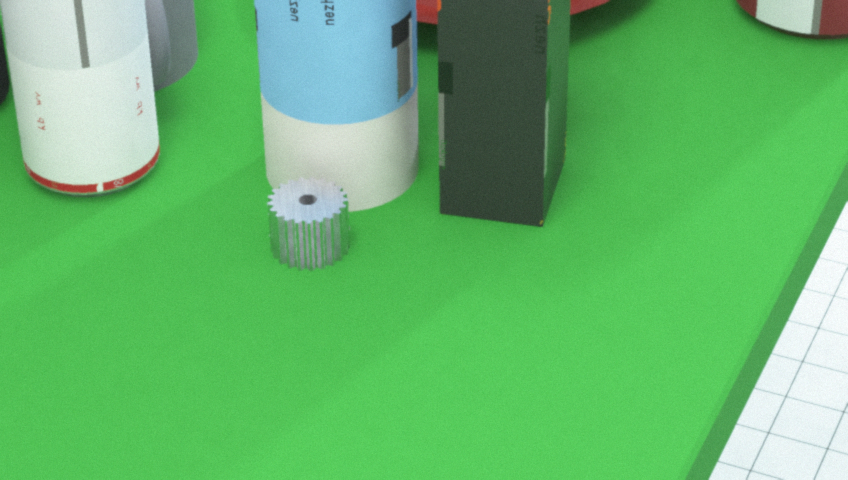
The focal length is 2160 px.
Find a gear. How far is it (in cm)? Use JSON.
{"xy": [309, 223], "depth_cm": 78.2}
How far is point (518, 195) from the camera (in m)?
0.808
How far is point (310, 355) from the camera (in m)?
0.756
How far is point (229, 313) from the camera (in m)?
0.776
